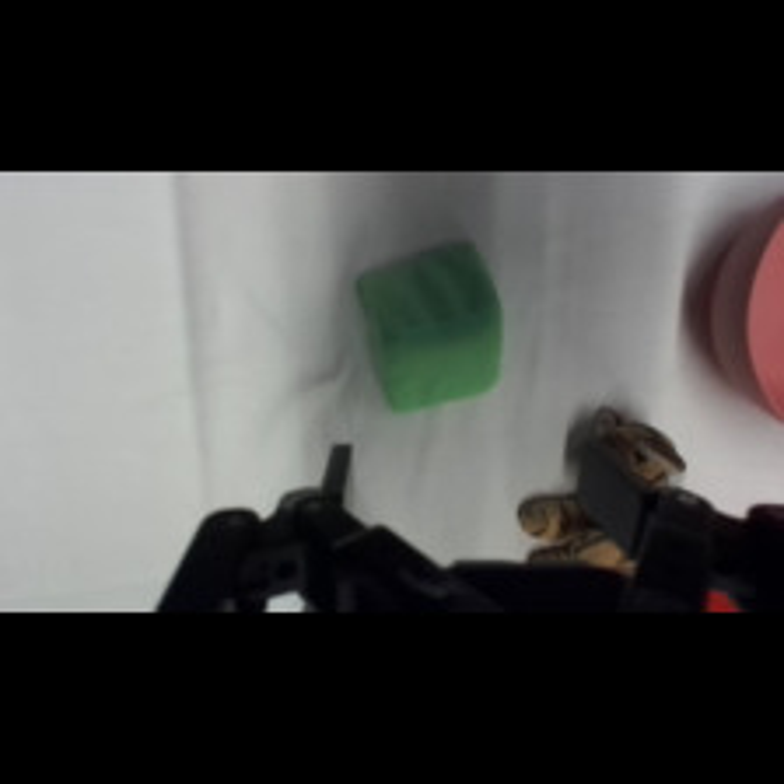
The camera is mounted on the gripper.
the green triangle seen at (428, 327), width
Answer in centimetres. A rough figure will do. Close to 8 centimetres.
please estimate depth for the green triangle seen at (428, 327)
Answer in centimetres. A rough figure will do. Roughly 25 centimetres.
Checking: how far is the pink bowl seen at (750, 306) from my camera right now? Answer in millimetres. It's about 240 millimetres away.
